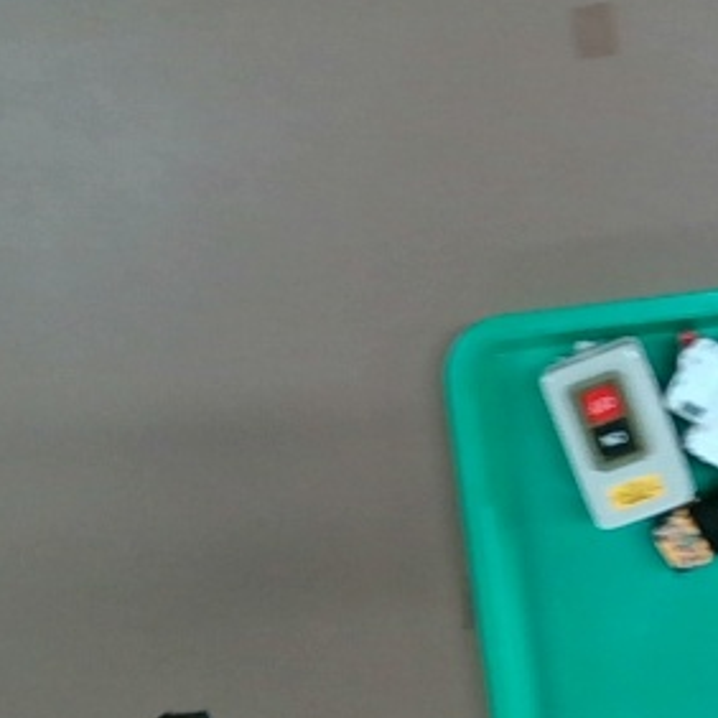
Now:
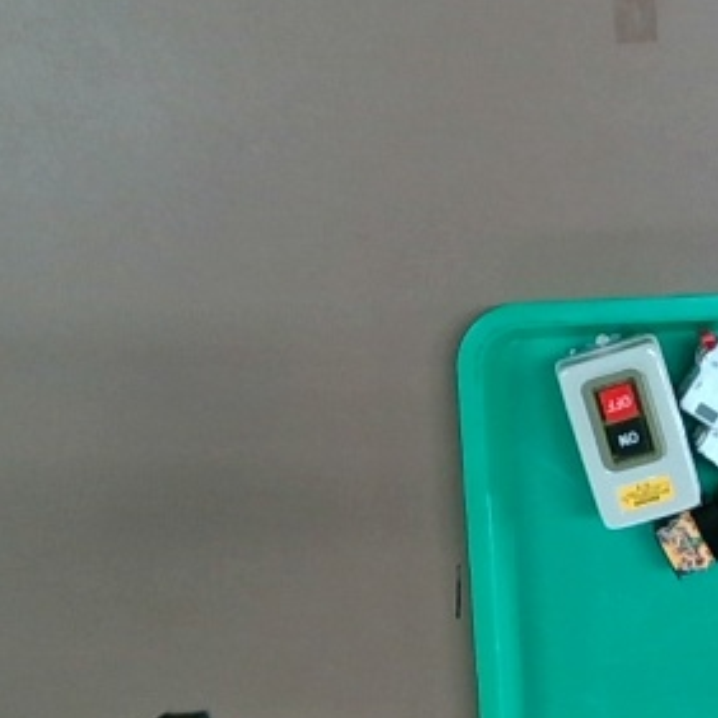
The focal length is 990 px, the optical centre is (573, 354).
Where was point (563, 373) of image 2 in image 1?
[545, 379]
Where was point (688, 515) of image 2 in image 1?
[684, 512]
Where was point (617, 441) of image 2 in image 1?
[604, 442]
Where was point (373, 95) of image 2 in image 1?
[350, 128]
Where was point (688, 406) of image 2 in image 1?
[674, 404]
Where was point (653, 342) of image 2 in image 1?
[633, 343]
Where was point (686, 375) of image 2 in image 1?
[671, 375]
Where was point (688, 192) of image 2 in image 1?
[659, 196]
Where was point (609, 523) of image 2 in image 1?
[602, 523]
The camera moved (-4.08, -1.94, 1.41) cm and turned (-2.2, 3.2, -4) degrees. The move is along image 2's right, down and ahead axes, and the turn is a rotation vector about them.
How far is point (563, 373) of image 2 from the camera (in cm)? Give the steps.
Same point in image 1: (545, 379)
Lens distortion: small
Corrected for the turn = (545, 379) rotated by (2.2, -3.2, 4) degrees = (489, 337)
Parallax in x = 489 - 563 = -74 px
Pixels from centre = 489 - 573 = -84 px
Depth = (focal length * move right - pixels from centre * move ahead) / parallax = (990 * (-4.08) - (-84) * 1.41) / (-74) = (-4039.2 - (-118.44)) / (-74) = -3920.76 / (-74) = 53.0 cm
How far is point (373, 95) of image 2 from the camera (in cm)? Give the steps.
Same point in image 1: (350, 128)
Lens distortion: small
Corrected for the turn = (350, 128) rotated by (2.2, -3.2, 4) degrees = (307, 67)
Parallax in x = 307 - 373 = -66 px
Pixels from centre = 307 - 573 = -266 px
Depth = (focal length * move right - pixels from centre * move ahead) / parallax = (990 * (-4.08) - (-266) * 1.41) / (-66) = (-4039.2 - (-375.06)) / (-66) = -3664.14 / (-66) = 55.5 cm
